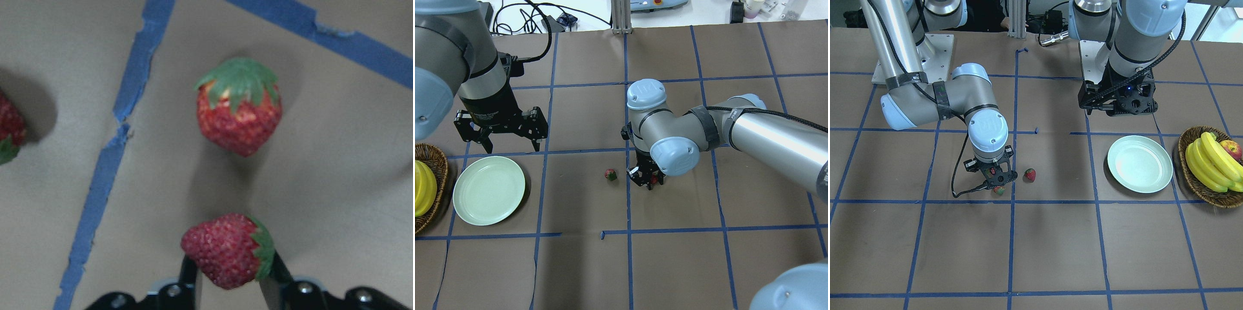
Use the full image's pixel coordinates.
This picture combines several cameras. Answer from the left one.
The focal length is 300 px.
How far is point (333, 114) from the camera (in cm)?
12.3
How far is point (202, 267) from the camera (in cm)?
12.6
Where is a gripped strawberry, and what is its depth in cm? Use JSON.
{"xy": [227, 251], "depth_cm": 12.0}
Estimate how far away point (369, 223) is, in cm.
14.5
